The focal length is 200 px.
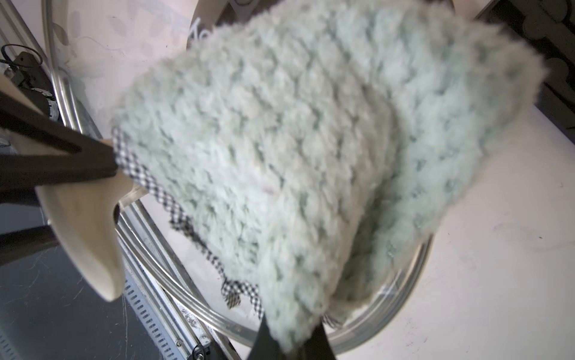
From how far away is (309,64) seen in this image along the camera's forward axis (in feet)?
0.18

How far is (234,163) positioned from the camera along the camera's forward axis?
2.25 inches

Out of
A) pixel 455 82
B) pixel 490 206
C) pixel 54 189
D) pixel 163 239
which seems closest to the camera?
pixel 455 82

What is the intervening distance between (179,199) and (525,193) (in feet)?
1.43

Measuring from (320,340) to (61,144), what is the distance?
5.50 inches

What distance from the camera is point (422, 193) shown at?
61 millimetres

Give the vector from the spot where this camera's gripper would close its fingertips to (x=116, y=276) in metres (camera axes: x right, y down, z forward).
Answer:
(-0.087, -0.005, 0.005)

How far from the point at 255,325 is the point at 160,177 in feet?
0.45

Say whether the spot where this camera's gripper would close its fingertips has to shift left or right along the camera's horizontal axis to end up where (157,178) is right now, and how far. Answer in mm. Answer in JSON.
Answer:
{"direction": "left", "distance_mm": 43}

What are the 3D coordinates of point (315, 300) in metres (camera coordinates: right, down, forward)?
(0.008, 0.034, 0.060)

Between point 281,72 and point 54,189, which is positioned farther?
point 54,189

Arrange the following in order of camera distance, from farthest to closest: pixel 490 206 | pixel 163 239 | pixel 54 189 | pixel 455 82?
pixel 163 239 > pixel 490 206 > pixel 54 189 > pixel 455 82

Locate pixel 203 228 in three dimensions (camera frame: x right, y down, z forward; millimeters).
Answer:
(-29, 16, 69)

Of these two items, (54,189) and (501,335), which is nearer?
(54,189)

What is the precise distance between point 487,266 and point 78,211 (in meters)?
0.47

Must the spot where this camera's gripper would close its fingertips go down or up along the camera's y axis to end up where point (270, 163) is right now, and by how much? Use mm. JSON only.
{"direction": "up", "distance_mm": 54}

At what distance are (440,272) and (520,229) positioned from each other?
12.3cm

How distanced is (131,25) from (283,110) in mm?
442

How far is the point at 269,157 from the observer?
5.5 cm

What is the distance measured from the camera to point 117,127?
2.41 inches

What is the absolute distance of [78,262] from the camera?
0.09 metres

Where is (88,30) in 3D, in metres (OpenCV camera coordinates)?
(-0.348, -0.239, 0.348)

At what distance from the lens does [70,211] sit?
3.58 inches

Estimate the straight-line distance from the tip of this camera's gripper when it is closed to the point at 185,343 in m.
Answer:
0.46

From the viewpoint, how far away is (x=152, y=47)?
337 mm

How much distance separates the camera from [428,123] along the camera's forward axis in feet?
0.18
